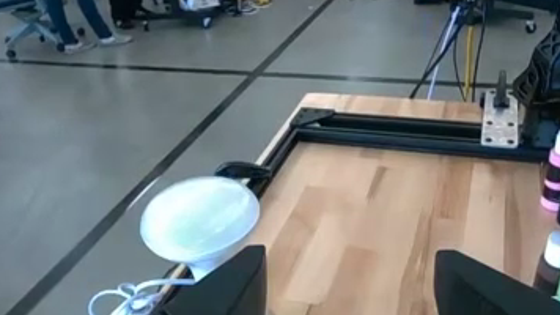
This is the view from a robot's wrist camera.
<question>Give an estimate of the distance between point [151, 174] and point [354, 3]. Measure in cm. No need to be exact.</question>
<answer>That's roughly 274 centimetres.</answer>
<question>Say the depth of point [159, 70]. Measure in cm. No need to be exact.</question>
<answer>Maybe 357 centimetres.</answer>
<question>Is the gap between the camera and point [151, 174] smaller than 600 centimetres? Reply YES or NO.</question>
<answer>YES</answer>
